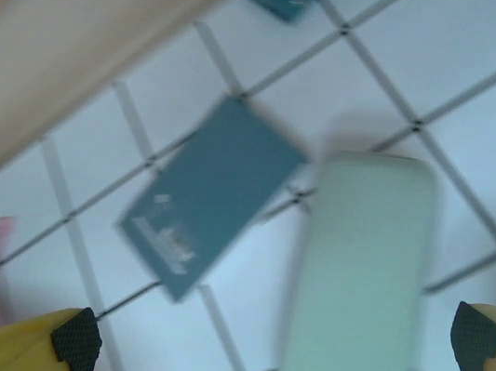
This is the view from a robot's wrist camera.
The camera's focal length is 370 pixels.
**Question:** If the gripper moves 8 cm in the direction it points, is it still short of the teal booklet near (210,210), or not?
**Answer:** yes

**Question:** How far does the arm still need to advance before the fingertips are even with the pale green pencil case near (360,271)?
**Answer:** ~10.2 cm

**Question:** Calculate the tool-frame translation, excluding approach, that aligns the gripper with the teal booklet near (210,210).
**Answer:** left 4.6 cm; down 6.9 cm

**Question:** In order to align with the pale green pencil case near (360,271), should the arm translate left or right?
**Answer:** right

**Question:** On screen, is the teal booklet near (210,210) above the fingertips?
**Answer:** yes

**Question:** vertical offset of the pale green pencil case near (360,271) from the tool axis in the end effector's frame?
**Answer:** down 6.4 cm

